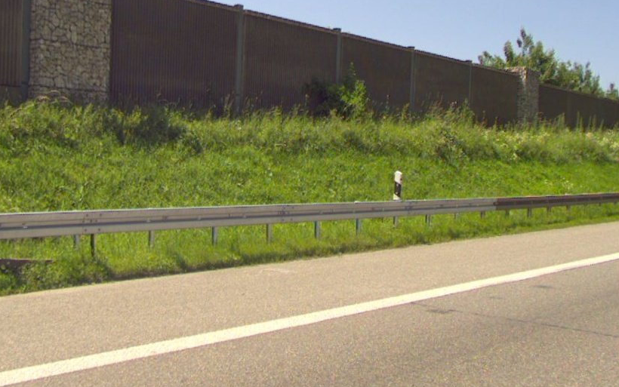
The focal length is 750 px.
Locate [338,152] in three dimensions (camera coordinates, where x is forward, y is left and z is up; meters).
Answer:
(21.53, -0.75, 1.10)

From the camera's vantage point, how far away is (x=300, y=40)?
23.7 meters

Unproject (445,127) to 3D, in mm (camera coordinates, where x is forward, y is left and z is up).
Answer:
(27259, -4547, 2208)

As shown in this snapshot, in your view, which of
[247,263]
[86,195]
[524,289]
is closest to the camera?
[524,289]

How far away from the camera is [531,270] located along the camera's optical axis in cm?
1162

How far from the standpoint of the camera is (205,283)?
939 cm

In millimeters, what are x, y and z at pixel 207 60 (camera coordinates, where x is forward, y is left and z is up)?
(20420, 2791, 3523)

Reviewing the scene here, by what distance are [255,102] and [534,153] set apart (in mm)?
14744

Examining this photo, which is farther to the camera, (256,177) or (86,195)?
(256,177)

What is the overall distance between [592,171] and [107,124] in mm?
24909

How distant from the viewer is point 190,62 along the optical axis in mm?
19906

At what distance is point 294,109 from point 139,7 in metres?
6.67

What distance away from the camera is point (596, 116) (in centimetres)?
4691

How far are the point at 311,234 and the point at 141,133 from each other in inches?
208

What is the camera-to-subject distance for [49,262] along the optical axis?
9.17m

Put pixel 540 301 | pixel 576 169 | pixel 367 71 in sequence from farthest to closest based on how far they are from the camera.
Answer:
pixel 576 169 → pixel 367 71 → pixel 540 301

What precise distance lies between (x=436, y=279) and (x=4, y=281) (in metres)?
5.49

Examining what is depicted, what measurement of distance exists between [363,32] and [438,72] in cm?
565

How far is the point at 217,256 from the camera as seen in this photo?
36.8ft

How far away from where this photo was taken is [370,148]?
906 inches

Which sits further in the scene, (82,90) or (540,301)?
(82,90)

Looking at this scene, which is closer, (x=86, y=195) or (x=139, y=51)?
(x=86, y=195)

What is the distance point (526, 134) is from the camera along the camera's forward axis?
105 feet
